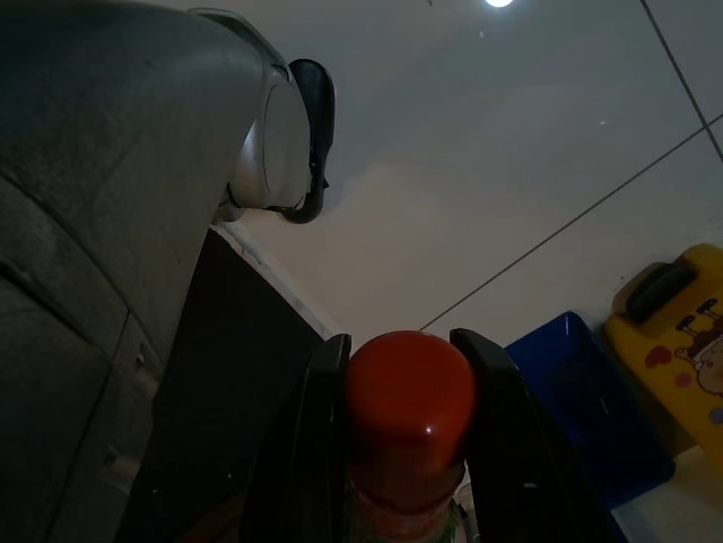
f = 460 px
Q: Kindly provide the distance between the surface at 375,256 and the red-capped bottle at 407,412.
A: Approximately 23 in
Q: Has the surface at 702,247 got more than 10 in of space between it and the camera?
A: Yes
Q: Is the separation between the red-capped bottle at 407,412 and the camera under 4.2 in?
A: Yes
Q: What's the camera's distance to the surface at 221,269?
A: Approximately 25 in
